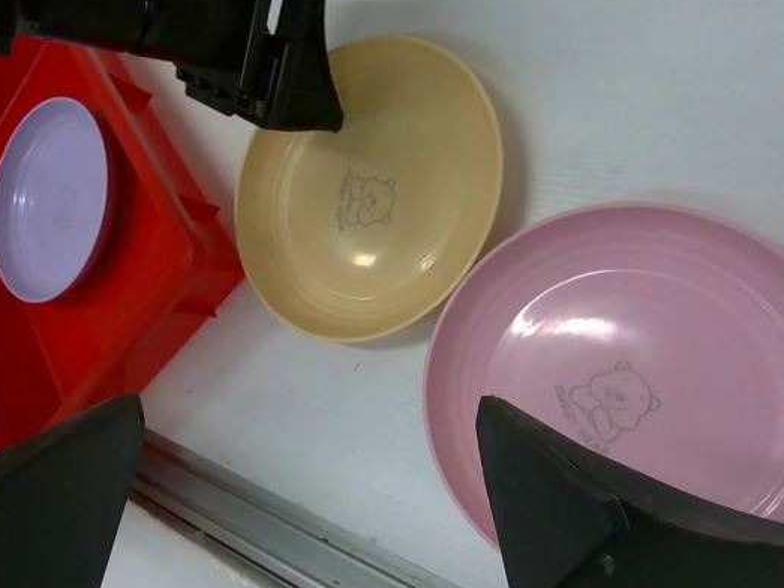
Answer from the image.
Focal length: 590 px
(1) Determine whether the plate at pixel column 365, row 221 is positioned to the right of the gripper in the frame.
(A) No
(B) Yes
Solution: B
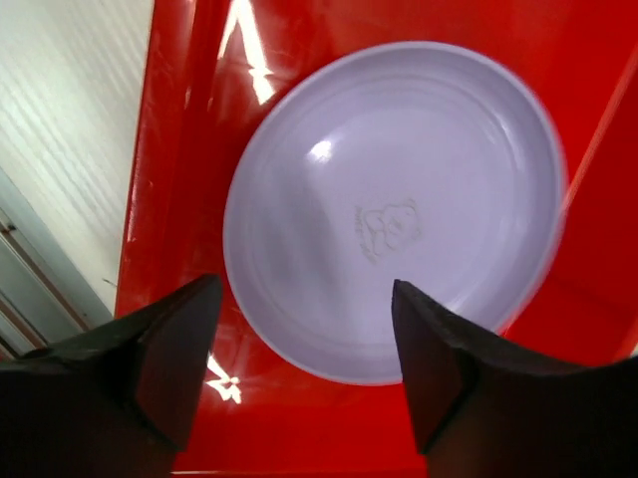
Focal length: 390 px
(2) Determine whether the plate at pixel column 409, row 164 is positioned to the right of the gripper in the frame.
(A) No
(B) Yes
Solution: B
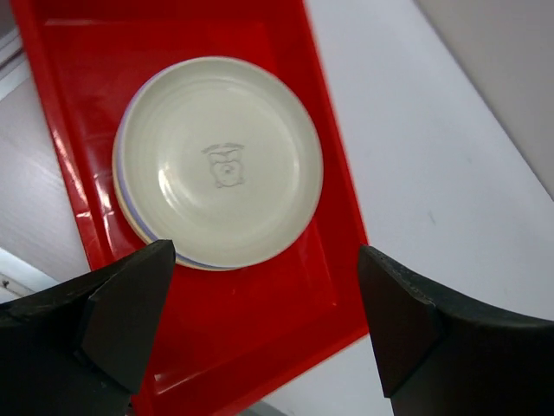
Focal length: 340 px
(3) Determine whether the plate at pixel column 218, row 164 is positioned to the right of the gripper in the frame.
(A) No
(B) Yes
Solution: A
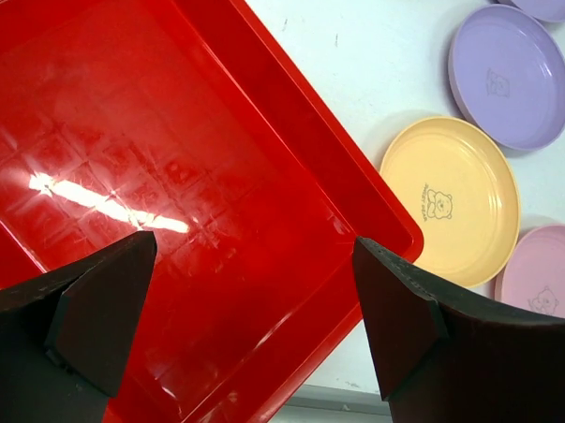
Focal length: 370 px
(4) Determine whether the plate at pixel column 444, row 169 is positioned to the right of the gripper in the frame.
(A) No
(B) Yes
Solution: B
